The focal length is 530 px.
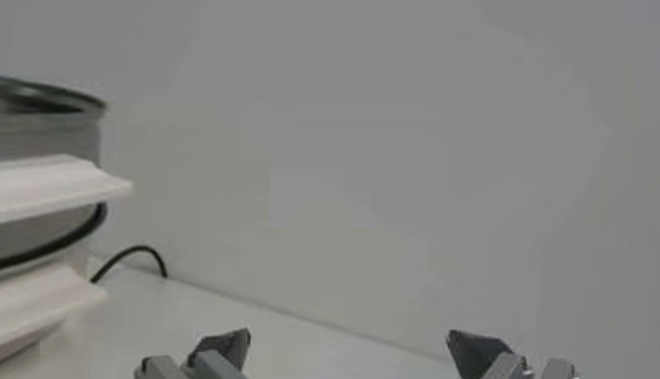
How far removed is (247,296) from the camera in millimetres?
599

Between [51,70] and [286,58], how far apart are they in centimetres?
31.1

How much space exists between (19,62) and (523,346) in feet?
2.20

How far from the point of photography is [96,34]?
0.62m

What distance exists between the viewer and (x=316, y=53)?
534 mm

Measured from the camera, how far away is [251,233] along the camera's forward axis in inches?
23.10

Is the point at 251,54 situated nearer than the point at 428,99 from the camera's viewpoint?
No

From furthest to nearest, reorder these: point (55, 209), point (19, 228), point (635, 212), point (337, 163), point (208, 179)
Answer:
point (208, 179) > point (337, 163) > point (635, 212) > point (19, 228) > point (55, 209)

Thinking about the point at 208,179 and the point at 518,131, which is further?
the point at 208,179

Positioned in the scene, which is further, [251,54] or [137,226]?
[137,226]

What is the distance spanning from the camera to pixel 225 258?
0.60 meters

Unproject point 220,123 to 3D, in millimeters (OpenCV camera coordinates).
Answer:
(-119, -71, 581)

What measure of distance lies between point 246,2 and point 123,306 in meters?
0.34

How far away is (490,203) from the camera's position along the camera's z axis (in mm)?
498

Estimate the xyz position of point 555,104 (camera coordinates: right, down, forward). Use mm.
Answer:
(197, -74, 468)

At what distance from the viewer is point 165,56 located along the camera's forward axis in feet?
1.94

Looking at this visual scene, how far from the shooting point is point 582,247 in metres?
0.48

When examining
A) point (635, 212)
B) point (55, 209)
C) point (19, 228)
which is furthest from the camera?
point (635, 212)

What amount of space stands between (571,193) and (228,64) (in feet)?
1.19

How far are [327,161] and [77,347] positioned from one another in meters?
0.30

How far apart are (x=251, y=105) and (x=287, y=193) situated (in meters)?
0.10

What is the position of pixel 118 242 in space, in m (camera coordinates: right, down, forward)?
(-0.263, 0.067, 0.651)

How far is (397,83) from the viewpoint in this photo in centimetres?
51.1
